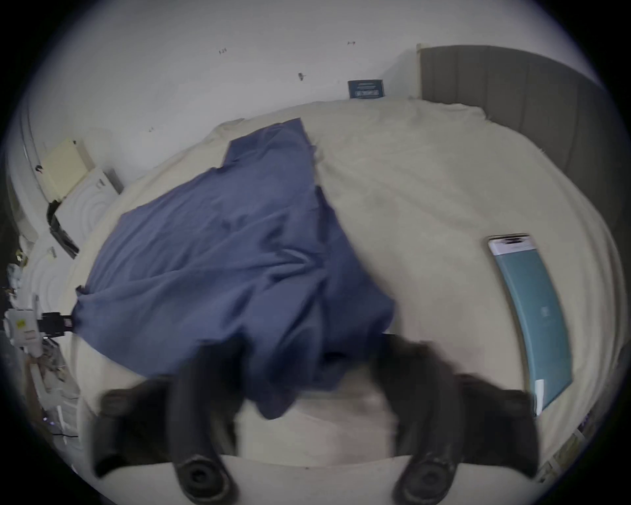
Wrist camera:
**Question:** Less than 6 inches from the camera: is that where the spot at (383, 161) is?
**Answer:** no

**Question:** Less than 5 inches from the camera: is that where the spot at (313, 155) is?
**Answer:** no

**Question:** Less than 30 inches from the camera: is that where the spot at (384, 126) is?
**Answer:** yes

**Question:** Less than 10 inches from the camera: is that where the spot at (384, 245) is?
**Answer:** yes

